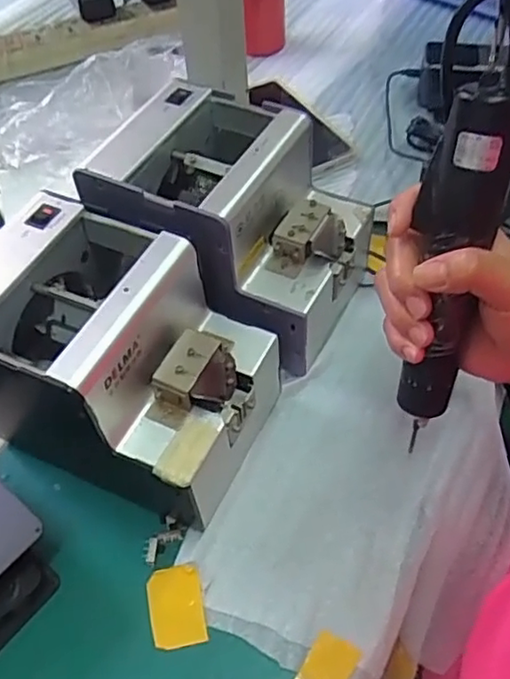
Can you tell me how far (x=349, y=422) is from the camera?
18.29 inches

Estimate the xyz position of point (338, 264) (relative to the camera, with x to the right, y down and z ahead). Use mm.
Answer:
(62, -55, 465)

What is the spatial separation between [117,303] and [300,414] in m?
0.174

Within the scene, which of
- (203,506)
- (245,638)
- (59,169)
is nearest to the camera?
(245,638)

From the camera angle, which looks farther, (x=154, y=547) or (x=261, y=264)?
(x=261, y=264)

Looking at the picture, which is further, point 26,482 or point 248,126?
point 248,126

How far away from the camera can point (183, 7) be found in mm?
506

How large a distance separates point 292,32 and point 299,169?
43.8 centimetres

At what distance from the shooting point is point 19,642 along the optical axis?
0.385 metres

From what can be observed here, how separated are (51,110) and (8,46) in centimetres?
34.2

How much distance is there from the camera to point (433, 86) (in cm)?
67.5

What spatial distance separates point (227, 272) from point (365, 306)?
0.138 metres

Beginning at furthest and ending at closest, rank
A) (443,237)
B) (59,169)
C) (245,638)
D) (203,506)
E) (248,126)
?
(59,169)
(248,126)
(203,506)
(245,638)
(443,237)

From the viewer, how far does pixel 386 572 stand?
399 mm

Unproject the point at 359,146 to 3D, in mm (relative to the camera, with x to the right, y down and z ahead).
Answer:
(109, -200, 661)

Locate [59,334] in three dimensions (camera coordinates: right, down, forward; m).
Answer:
(-0.122, -0.003, 0.397)

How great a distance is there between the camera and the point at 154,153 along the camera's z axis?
1.470 feet

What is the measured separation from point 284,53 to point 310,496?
58.8cm

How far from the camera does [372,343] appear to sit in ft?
1.605

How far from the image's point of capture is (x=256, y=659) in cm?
37.5

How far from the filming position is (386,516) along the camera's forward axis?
0.424 meters

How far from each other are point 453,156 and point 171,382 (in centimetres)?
20.0

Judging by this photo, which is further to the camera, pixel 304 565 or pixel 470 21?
pixel 470 21
